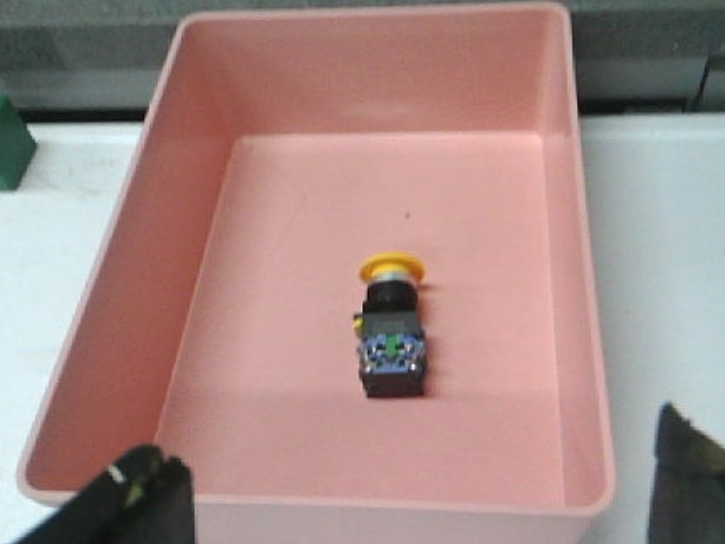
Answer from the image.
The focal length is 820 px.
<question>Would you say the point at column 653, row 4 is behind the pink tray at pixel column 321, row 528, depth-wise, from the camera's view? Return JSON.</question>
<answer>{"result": true}</answer>
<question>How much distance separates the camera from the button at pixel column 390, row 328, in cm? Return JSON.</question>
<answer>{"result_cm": 44.4}</answer>
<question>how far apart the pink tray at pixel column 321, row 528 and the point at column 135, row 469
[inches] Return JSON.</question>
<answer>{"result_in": 10.2}</answer>
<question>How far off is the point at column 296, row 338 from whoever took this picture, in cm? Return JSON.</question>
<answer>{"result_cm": 48.6}</answer>
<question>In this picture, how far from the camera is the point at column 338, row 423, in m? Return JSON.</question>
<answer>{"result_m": 0.449}</answer>
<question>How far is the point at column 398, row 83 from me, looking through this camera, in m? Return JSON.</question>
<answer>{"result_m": 0.538}</answer>
